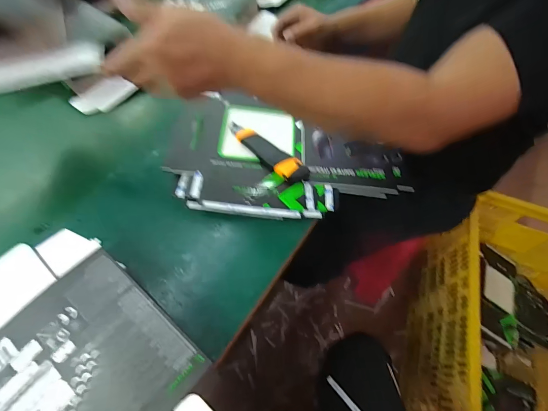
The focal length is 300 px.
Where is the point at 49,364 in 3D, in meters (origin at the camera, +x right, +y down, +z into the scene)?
(-0.211, 0.149, 0.286)

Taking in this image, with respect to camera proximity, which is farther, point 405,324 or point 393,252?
point 405,324

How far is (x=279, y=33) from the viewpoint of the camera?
0.66 m

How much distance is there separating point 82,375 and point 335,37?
0.72 m

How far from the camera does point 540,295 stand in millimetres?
1120

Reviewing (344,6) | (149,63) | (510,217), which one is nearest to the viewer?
(149,63)

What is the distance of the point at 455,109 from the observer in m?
0.35

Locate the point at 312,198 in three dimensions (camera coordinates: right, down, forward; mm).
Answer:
(61, -11, 477)

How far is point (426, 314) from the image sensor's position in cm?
100.0

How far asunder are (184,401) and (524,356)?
1.33 metres

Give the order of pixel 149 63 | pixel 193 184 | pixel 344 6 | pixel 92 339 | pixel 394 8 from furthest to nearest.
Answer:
pixel 344 6 → pixel 394 8 → pixel 193 184 → pixel 149 63 → pixel 92 339

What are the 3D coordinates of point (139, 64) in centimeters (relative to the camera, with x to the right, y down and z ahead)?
(-15.1, -15.8, 34.1)

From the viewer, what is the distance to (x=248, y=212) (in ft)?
1.49

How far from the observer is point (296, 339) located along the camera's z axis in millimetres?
1083

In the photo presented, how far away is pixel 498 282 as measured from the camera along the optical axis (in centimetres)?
106.1

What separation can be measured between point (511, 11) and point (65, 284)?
0.72 meters

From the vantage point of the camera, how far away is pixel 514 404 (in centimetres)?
97.2

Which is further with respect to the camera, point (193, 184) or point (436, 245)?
point (436, 245)

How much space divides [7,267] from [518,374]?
1508 millimetres

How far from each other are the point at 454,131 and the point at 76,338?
46.9cm

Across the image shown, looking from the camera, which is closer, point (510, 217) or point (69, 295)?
point (69, 295)

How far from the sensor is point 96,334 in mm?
297

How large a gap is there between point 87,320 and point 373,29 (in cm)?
72.9
